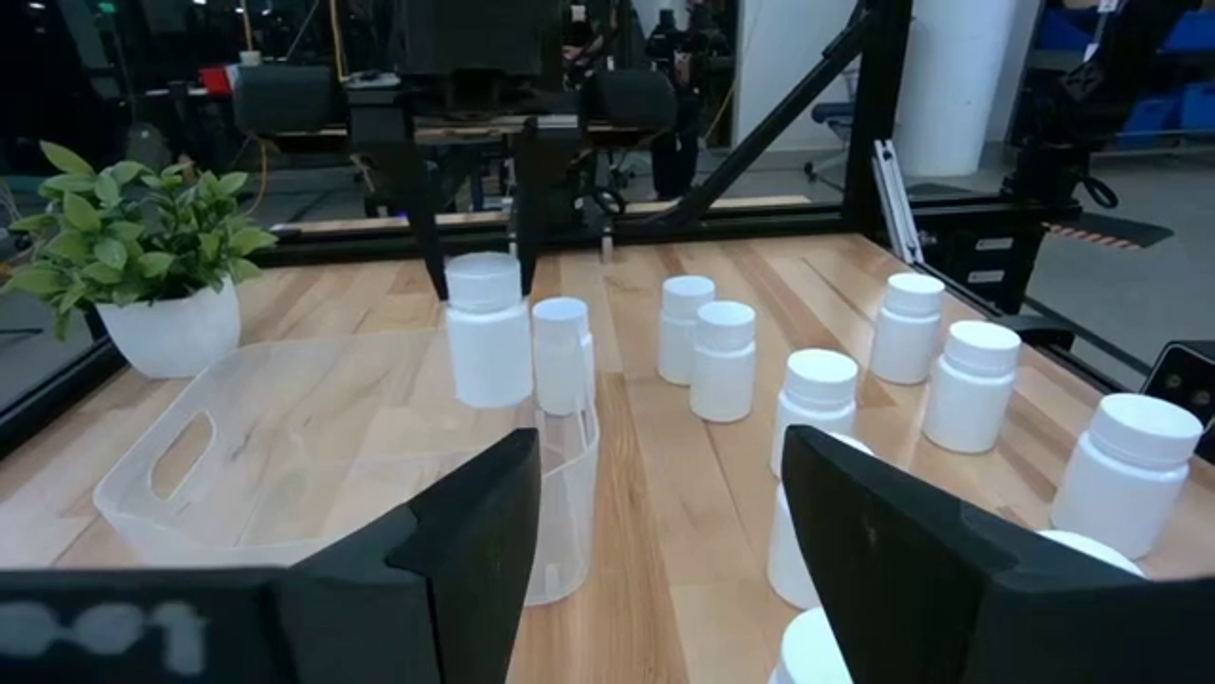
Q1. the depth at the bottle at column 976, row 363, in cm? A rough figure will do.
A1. 34 cm

